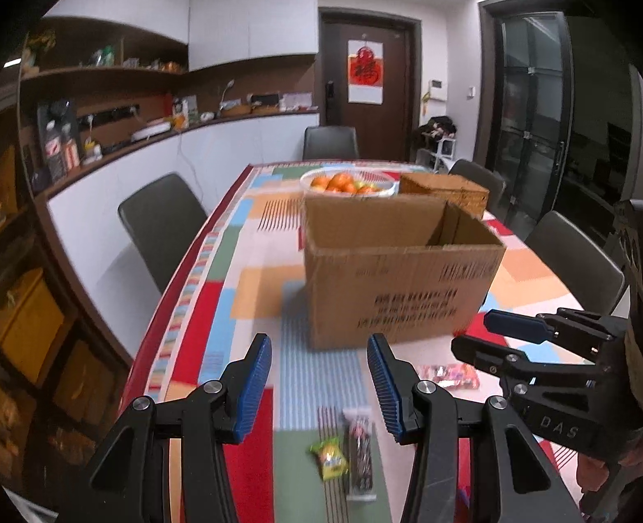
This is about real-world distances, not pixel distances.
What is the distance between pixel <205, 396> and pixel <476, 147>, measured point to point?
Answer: 222.1 centimeters
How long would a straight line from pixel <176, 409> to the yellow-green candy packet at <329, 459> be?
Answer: 19.3 centimeters
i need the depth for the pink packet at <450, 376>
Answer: 25.6 centimeters
